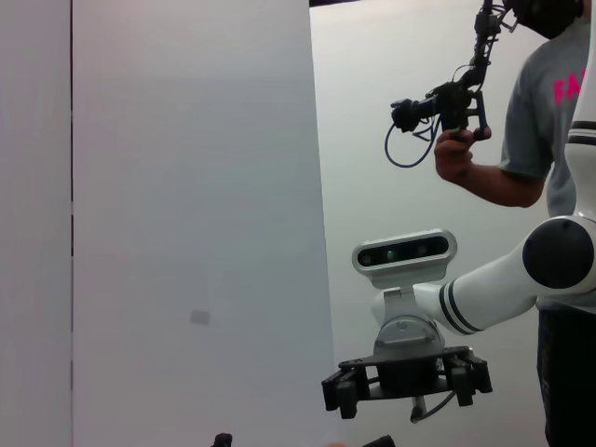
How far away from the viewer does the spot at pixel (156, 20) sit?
approx. 96.6 cm
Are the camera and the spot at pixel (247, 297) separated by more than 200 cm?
no
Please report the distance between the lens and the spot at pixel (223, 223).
approx. 89.8 cm
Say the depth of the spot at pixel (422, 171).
approx. 268.1 cm
